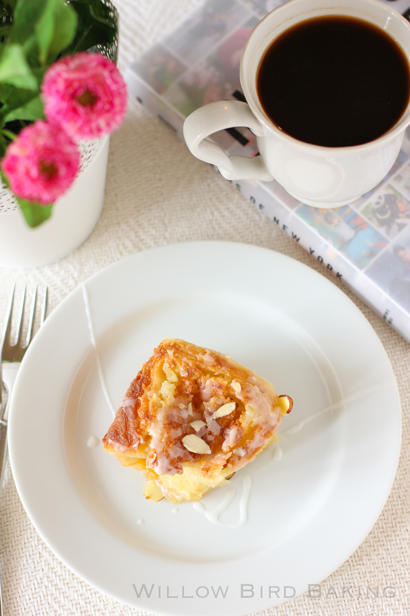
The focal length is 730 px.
How much further from the lens than the green leaf at x=27, y=111 is the fork tine at x=31, y=318, in mm? Just the number. Answer: 160
is the pink flower at x=85, y=95 closer than 200mm to the camera
(yes/no) Answer: No.
Range to the baked morning bun, in mm? Just the number. Answer: 423
Given the spot at pixel x=39, y=514 and the spot at pixel x=287, y=212, return the one farther from the camera. Answer: spot at pixel x=287, y=212
